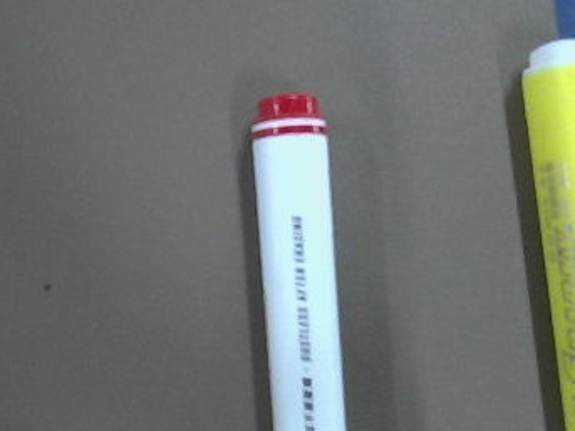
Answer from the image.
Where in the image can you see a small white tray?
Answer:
Not in this picture
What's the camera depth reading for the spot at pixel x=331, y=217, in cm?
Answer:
16.5
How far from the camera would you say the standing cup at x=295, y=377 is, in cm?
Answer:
Can't see any standing cup
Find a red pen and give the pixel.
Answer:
x=305, y=389
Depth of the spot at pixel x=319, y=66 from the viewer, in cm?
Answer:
17.5
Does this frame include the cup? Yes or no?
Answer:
No
